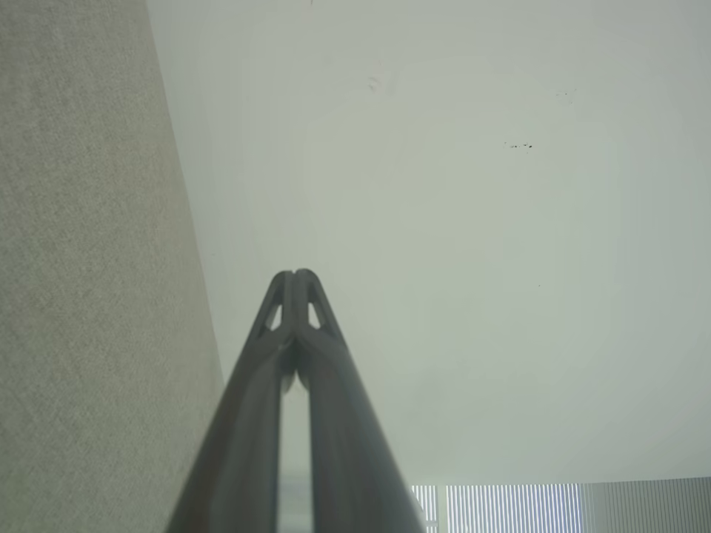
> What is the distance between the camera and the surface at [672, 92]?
Somewhere near 59.6 cm.
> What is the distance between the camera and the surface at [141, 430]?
Somewhere near 26.8 cm.
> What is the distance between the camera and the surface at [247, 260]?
Somewhere near 69.3 cm.
